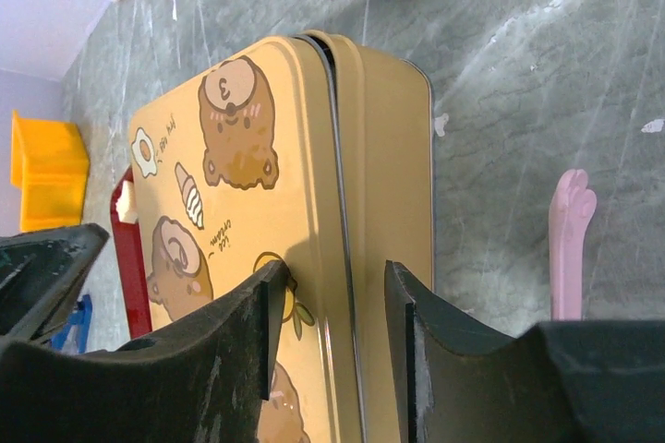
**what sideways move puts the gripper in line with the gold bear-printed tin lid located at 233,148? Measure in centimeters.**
4.3 centimeters to the left

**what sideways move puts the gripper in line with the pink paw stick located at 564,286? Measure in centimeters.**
7.2 centimeters to the right

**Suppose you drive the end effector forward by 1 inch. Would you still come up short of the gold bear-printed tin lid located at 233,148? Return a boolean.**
true

